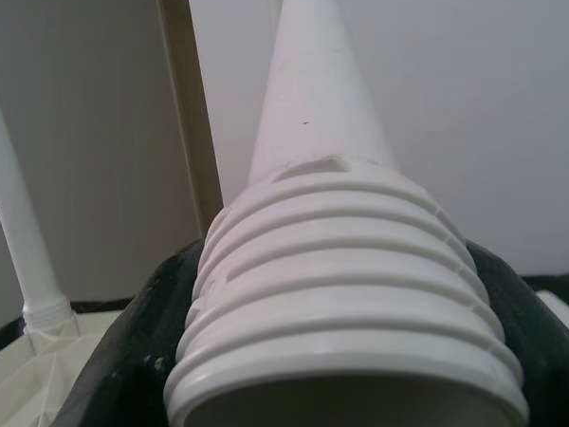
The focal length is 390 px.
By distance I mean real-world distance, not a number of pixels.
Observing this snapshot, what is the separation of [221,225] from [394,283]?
0.030 meters

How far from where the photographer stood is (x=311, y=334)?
0.054m

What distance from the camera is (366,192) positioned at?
0.201 ft

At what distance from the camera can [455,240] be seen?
0.065m

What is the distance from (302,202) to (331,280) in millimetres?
13

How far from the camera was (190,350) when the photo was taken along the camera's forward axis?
0.194 feet

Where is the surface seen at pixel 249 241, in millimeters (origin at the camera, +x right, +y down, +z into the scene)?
(-6, 4, 60)

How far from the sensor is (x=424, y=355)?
54 millimetres

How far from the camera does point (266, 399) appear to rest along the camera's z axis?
0.222 feet

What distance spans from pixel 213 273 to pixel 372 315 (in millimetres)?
26

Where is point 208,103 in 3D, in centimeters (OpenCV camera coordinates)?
(-10.8, -15.4, 53.4)

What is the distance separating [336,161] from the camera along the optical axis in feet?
0.205

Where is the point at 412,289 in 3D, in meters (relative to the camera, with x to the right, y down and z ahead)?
(0.020, 0.012, 0.059)

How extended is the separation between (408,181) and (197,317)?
0.137ft

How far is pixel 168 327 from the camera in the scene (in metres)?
0.063

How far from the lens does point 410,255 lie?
0.062 m

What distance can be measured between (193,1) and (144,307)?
0.562 meters
